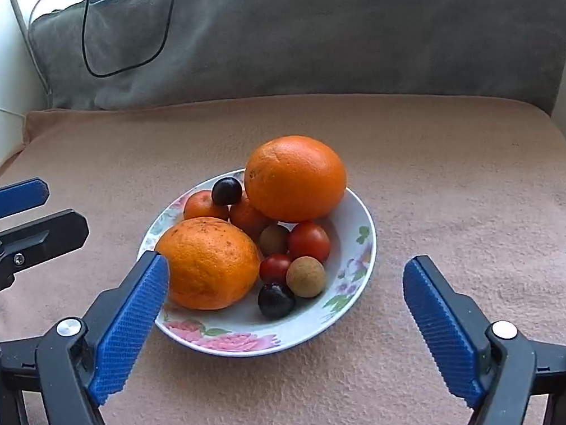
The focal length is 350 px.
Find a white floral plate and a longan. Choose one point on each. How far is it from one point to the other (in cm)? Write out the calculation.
White floral plate: at (354, 260), depth ≈ 22.6 cm
Longan: at (305, 277), depth ≈ 21.9 cm
Offset in the image plane ≈ 3.5 cm
Depth offset = 22.6 - 21.9 = 0.7 cm
Total distance = √(offset in the image plane² + depth offset²) = √(3.5² + 0.7²) = 3.6 cm
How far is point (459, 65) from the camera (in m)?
0.37
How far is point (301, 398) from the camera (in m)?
0.18
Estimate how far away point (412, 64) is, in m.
0.38
